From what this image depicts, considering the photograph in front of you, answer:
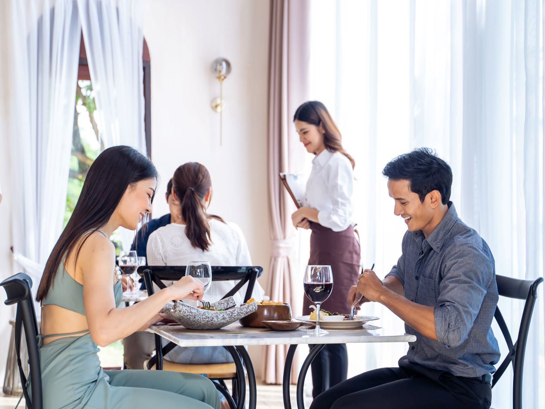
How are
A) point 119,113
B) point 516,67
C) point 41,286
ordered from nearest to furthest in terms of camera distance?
point 41,286, point 516,67, point 119,113

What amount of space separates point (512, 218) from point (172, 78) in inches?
121

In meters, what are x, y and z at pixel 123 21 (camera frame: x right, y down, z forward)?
(-1.02, -1.25, 5.08)

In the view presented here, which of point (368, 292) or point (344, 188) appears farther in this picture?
point (344, 188)

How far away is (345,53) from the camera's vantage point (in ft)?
14.7

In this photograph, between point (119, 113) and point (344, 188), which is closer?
point (344, 188)

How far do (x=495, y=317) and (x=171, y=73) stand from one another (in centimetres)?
344

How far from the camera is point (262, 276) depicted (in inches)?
203

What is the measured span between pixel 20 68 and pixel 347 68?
85.4 inches

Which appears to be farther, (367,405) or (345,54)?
(345,54)

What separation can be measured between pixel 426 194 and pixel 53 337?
1106mm

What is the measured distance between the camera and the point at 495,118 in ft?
9.38

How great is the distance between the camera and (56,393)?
6.06 ft

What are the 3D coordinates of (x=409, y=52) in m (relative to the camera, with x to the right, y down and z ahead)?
(0.65, -0.72, 3.48)

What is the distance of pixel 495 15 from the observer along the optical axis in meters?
2.87

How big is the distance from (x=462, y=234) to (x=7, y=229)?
12.1 feet

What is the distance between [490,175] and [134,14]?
10.2 ft

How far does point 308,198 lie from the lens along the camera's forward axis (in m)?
3.78

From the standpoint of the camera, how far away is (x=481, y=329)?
2.02m

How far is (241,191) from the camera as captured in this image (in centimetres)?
524

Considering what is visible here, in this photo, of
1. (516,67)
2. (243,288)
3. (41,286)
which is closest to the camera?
(41,286)

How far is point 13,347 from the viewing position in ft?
14.7

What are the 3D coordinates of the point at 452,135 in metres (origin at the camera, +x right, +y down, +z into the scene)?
(0.77, -0.29, 3.12)
